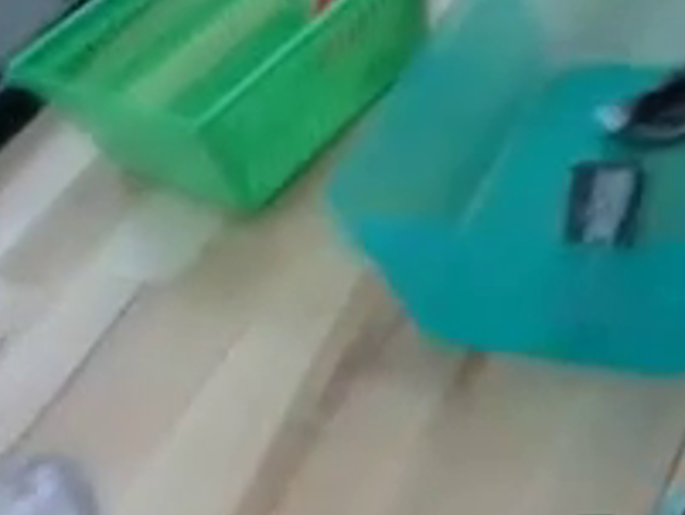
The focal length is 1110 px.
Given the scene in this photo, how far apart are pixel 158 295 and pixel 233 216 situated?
45 millimetres

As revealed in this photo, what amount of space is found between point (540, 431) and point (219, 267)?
161mm

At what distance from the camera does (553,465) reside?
34.1cm

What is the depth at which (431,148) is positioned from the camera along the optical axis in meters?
0.412

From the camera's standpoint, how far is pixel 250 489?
375mm

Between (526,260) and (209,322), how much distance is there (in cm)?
15.2

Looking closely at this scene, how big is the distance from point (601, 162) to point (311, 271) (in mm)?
118

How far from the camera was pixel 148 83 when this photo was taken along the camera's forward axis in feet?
1.754

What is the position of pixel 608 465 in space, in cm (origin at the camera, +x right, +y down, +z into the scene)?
(8.1, 6.4, 33.4)

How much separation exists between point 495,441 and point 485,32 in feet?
0.554

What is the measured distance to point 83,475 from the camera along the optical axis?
40.3 cm

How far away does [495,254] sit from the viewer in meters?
0.333

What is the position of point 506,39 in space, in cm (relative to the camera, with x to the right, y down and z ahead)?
(6.7, -8.8, 45.4)

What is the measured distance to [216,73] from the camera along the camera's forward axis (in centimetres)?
55.3

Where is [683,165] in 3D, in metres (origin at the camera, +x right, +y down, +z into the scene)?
(0.130, -0.037, 0.415)

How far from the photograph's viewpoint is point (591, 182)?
40.8cm

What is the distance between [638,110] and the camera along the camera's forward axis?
0.425m

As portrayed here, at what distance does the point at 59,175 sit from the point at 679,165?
0.275 meters
